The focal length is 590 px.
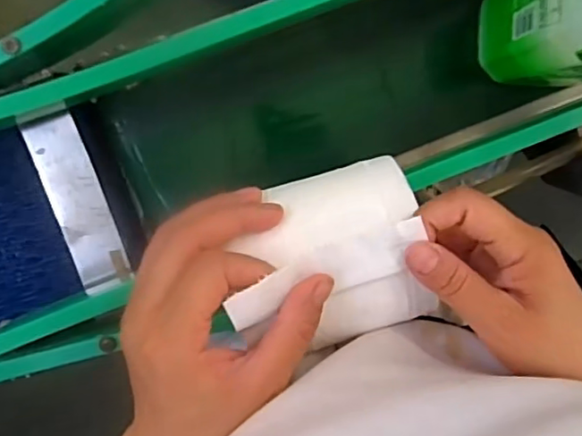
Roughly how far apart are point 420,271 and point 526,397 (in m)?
0.07

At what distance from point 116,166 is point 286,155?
17.08 inches

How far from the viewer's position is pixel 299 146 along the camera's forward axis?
2.880ft

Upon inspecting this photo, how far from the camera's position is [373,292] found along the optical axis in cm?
29.6

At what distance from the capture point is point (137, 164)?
1.554 ft

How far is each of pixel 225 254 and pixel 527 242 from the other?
0.465 feet

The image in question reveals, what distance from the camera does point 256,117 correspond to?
0.86 metres

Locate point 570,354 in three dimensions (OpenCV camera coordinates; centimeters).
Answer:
(13.4, 6.5, 26.9)

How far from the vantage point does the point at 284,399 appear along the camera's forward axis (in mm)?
278

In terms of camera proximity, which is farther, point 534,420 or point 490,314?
point 490,314

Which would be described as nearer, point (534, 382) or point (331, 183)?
point (534, 382)

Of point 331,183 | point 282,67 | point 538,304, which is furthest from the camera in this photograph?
point 282,67

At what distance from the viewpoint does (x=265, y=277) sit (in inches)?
10.88

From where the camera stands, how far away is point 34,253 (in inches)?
18.81

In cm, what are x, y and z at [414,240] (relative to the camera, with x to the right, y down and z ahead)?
(6.0, 1.1, 27.8)

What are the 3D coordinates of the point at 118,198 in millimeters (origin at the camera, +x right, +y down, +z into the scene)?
(-134, -15, 478)

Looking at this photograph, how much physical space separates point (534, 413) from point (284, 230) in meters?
0.14

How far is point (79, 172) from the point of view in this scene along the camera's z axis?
46.9cm

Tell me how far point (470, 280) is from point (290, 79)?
59.9 centimetres

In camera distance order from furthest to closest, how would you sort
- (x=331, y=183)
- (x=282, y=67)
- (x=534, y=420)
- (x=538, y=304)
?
(x=282, y=67), (x=331, y=183), (x=538, y=304), (x=534, y=420)

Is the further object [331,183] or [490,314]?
[331,183]

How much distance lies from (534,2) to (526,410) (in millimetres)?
238

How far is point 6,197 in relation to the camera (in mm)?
478
